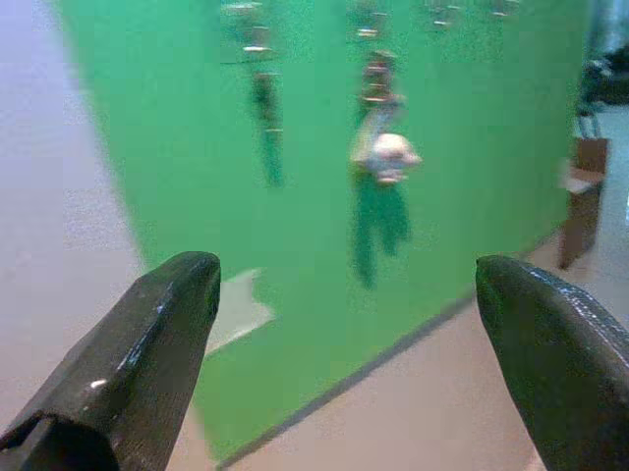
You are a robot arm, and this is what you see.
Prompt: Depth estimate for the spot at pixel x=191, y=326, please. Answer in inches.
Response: about 3.2 in

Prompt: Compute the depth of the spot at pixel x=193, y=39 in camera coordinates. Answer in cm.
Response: about 19.9 cm

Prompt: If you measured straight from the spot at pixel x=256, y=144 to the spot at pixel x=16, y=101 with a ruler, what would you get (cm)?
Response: about 11.3 cm

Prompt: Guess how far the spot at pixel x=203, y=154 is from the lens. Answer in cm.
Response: about 21.7 cm

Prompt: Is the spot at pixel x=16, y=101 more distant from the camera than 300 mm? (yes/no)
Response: no

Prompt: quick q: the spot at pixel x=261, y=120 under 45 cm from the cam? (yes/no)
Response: yes

